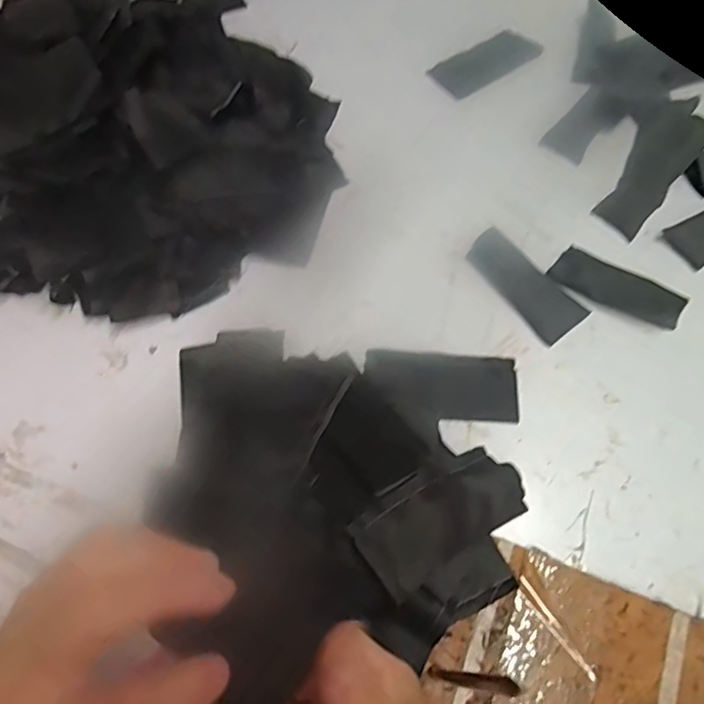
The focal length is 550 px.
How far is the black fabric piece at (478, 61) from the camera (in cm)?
58.5
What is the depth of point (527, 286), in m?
0.445
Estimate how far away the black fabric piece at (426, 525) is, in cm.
35.2
